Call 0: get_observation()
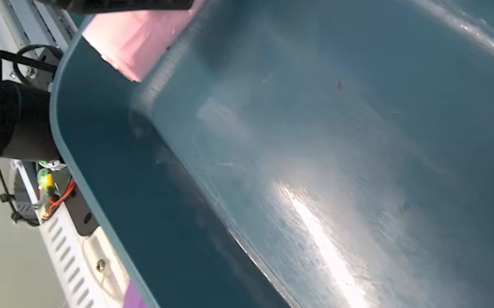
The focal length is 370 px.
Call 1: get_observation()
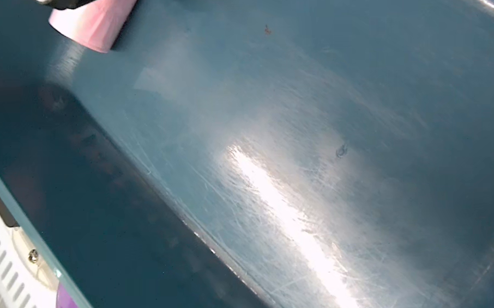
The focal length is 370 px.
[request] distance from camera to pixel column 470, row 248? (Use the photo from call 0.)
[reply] Maybe 195 millimeters.
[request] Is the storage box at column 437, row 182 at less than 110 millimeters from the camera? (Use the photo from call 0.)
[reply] No
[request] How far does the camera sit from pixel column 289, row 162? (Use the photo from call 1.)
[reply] Pixel column 289, row 162 sits about 219 millimeters away.
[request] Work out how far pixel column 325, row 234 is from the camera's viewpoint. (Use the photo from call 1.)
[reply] Estimated at 205 millimeters.
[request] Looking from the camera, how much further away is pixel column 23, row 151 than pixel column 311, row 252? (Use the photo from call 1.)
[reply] It's 43 millimeters deeper.
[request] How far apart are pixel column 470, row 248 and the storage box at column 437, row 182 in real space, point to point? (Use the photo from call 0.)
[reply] They're about 38 millimeters apart.
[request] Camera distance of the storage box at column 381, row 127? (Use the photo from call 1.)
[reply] 195 millimeters from the camera.
